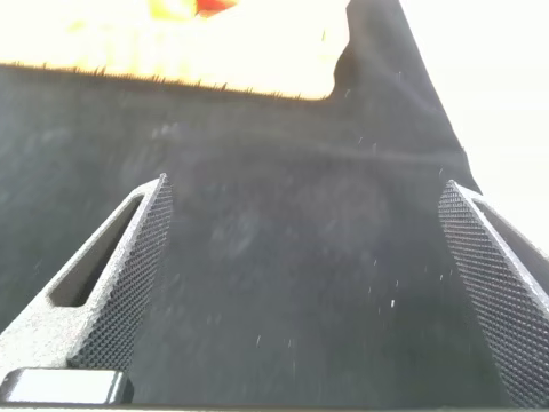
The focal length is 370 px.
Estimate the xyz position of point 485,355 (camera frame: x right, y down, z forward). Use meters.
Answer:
(0.168, 0.119, 0.291)

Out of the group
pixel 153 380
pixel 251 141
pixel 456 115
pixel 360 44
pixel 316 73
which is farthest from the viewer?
pixel 360 44

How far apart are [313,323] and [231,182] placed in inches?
5.95

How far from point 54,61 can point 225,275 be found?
1.037 ft

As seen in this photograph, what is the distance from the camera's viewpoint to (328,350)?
10.93 inches

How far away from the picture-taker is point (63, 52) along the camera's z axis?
0.40 meters

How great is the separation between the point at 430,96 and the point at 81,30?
0.41 meters

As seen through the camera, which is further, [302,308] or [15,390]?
[302,308]

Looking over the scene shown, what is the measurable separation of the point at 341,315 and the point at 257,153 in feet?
0.59

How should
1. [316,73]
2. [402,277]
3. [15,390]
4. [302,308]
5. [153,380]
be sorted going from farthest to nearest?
[316,73] → [402,277] → [302,308] → [153,380] → [15,390]

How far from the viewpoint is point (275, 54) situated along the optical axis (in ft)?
1.31

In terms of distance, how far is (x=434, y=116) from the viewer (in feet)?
1.48

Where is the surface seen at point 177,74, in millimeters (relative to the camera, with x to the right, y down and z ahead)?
(-109, -148, 422)

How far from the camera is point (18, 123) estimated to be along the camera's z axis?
0.37m

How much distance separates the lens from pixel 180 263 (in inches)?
11.94

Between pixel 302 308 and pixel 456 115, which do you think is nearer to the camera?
pixel 302 308

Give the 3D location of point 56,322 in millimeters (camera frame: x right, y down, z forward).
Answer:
(-47, 25, 80)

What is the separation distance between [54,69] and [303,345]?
39.7 cm

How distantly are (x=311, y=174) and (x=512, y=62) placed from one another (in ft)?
1.33

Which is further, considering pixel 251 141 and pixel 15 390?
pixel 251 141

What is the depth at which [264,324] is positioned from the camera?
0.929 ft

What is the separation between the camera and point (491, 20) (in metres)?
0.61

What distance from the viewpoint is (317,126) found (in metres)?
0.42
